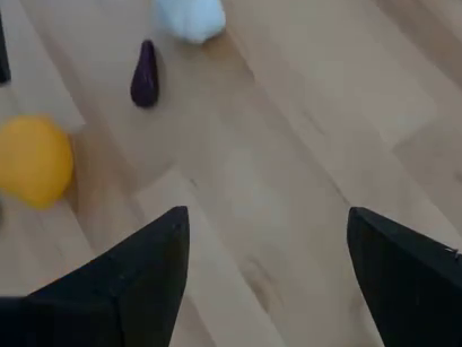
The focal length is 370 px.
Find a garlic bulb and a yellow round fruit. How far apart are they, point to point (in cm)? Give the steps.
Garlic bulb: at (188, 5), depth ≈ 27.5 cm
Yellow round fruit: at (29, 149), depth ≈ 26.6 cm
Offset across the image ≈ 15.7 cm
Depth offset = 27.5 − 26.6 = 0.9 cm
Straight-line distance = √(offset across the image² + depth offset²) = √(15.7² + 0.9²) = 15.7 cm
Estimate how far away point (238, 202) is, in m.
0.277
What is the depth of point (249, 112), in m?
0.290
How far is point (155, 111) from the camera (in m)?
0.306
